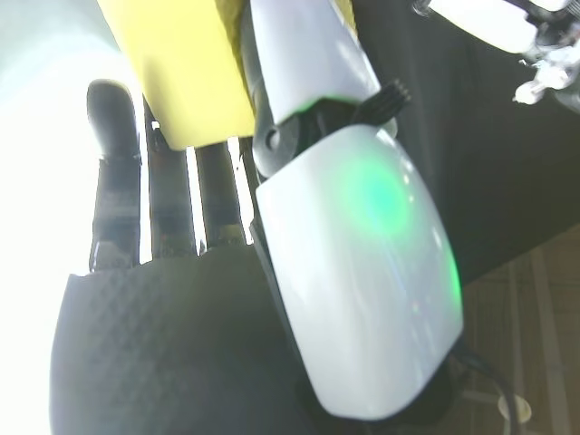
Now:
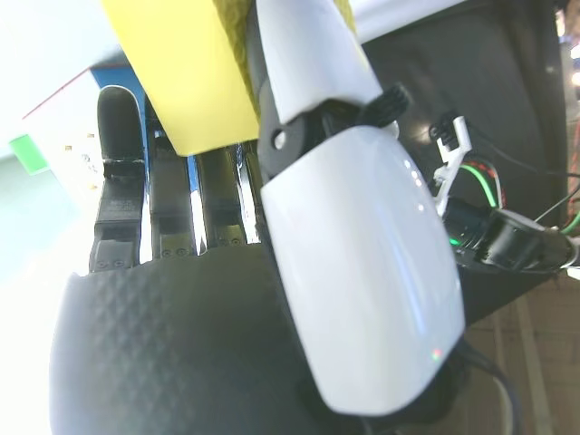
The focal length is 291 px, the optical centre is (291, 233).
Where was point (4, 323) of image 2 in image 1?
out of view
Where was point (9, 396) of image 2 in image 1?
out of view
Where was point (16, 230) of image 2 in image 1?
out of view
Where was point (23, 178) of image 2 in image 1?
out of view
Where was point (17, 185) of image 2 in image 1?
out of view
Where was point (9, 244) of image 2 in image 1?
out of view
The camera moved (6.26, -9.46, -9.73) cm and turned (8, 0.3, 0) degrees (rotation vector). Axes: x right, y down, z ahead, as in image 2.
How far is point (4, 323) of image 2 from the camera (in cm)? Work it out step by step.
Match in image 1: out of view, so can't triangulate
Depth by eye ≈ 31.0 cm
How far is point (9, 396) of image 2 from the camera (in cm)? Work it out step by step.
Match in image 1: out of view, so can't triangulate
Depth by eye ≈ 30.5 cm
